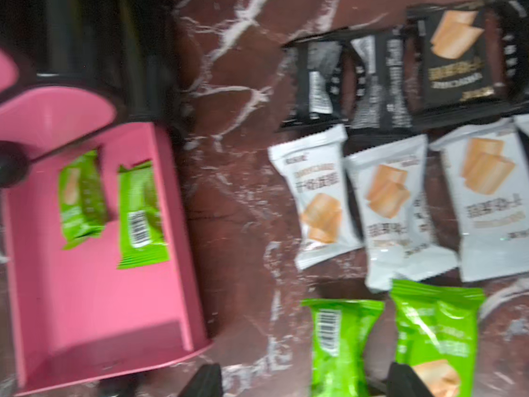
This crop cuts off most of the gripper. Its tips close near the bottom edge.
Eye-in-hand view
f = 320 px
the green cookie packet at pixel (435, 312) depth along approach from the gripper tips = 7.9 cm
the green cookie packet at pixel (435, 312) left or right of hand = Right
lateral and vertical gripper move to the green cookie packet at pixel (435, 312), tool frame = 7.7 cm right, then 5.3 cm down
